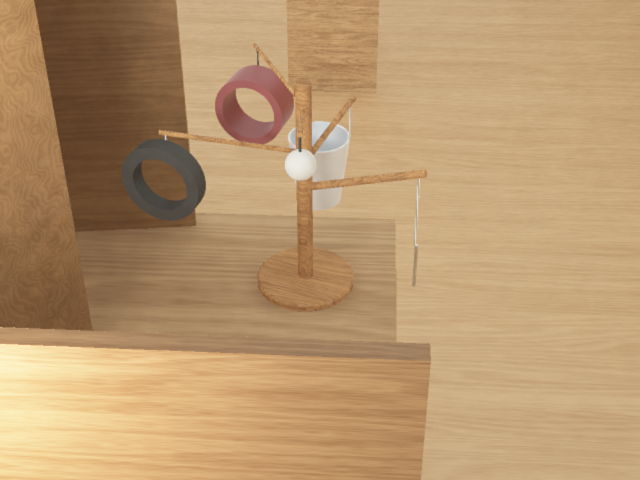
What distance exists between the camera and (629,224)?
287.2cm

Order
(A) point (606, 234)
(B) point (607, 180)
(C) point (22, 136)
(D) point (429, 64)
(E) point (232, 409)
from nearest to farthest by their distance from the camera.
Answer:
(E) point (232, 409) < (C) point (22, 136) < (A) point (606, 234) < (B) point (607, 180) < (D) point (429, 64)

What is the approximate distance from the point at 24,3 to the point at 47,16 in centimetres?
32.4

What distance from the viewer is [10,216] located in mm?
1148

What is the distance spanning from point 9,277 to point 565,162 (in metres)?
2.290

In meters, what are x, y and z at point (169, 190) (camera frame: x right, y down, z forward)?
(-0.231, -0.076, 1.536)

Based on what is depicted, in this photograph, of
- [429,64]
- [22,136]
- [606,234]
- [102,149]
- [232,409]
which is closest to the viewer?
[232,409]

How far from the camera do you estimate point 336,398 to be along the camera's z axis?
31.61 inches

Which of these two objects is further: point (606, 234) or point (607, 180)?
point (607, 180)

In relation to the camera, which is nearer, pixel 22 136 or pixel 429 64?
pixel 22 136

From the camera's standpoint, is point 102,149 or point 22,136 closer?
point 22,136

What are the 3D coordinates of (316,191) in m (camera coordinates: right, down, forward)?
(-0.005, -0.070, 1.439)

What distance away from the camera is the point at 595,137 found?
327.6cm

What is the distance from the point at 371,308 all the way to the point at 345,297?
0.137 feet

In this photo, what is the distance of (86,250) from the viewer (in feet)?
5.021

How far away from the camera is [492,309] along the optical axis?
8.414ft

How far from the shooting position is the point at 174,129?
4.838ft

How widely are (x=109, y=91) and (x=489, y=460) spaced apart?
1.199 m

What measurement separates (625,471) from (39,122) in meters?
1.528

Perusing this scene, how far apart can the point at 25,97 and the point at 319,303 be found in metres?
0.510

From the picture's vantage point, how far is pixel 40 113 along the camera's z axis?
111.7 centimetres

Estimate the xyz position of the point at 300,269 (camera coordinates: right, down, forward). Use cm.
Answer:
(-2.8, 4.3, 144.2)

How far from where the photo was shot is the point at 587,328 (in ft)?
8.214
